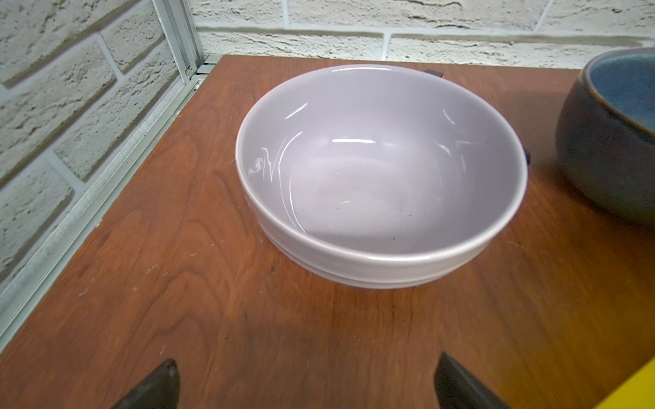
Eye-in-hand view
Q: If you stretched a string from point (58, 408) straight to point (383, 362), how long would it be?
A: 175 mm
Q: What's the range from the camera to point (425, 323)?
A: 152 mm
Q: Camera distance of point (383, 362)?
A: 139 mm
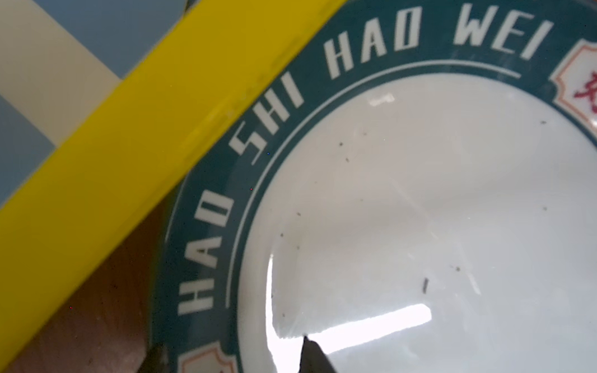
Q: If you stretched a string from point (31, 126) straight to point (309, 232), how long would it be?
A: 98 mm
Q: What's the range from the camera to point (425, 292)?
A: 146 mm
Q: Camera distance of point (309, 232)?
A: 136 mm
